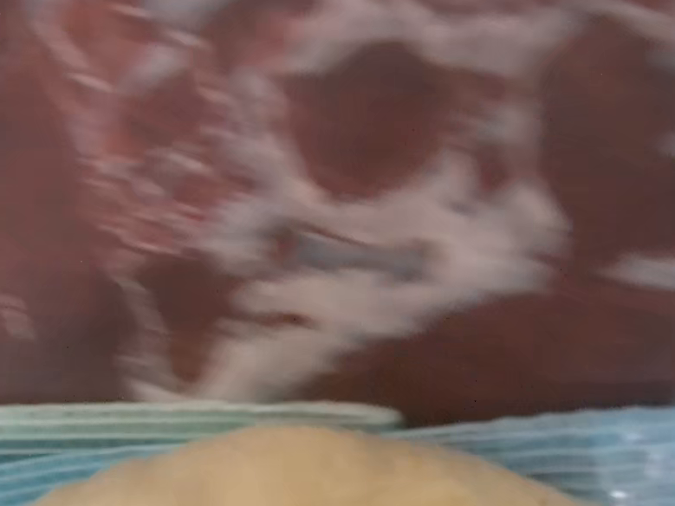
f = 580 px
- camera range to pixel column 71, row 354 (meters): 0.10
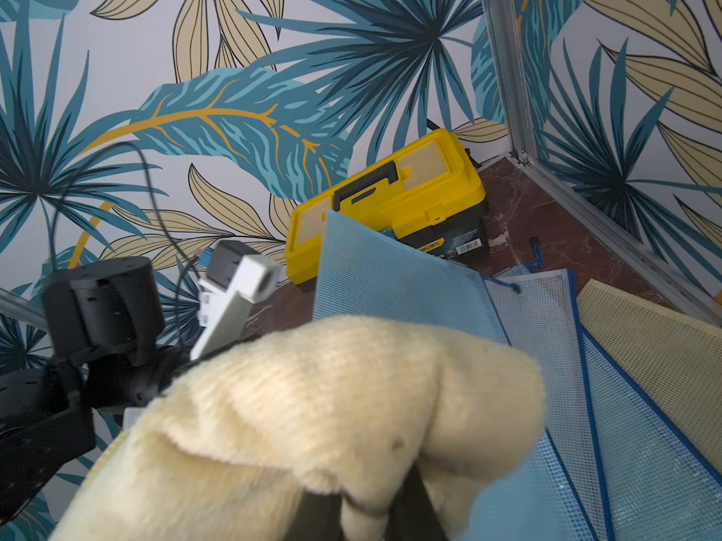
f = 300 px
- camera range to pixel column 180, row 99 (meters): 0.57
